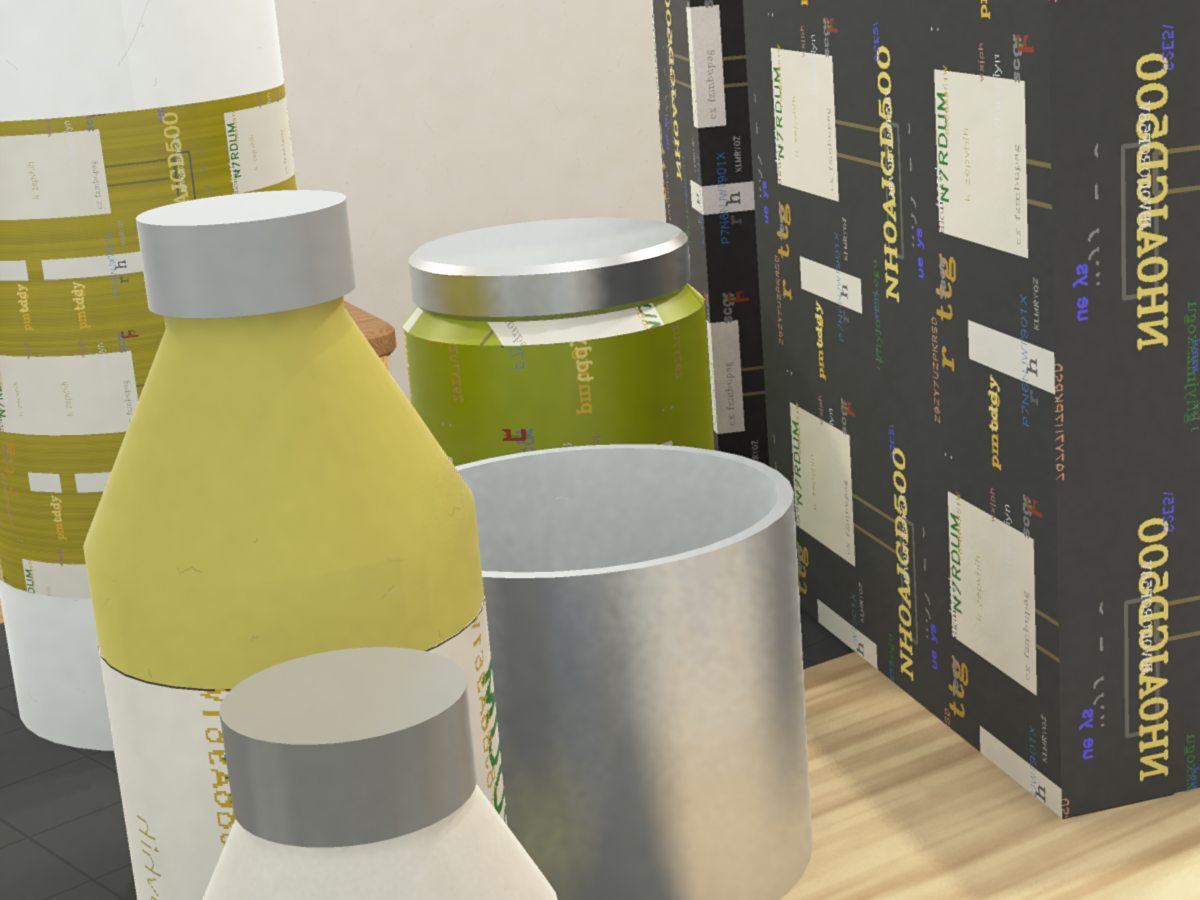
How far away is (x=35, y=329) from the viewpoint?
464mm

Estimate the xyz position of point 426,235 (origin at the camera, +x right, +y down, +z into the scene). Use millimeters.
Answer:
(-272, -336, 3117)

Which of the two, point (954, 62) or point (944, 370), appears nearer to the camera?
point (954, 62)

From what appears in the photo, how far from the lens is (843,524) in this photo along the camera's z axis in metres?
0.51

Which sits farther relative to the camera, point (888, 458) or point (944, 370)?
point (888, 458)

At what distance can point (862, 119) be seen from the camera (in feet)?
1.50

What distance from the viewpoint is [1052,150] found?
1.239 feet

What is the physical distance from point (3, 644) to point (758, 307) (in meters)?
0.25

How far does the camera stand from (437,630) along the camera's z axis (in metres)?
0.29

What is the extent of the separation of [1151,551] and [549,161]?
2818mm

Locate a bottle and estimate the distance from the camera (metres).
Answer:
[264,514], 0.273 metres

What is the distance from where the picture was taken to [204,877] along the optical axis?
286 millimetres

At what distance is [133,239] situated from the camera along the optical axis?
45.8cm

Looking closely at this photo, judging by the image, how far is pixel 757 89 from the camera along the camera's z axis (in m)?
0.52

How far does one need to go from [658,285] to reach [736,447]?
0.12 m

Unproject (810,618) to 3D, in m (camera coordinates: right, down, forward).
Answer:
(0.057, 0.046, 0.542)

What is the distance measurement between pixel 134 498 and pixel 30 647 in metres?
0.23

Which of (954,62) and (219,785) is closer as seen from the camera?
(219,785)
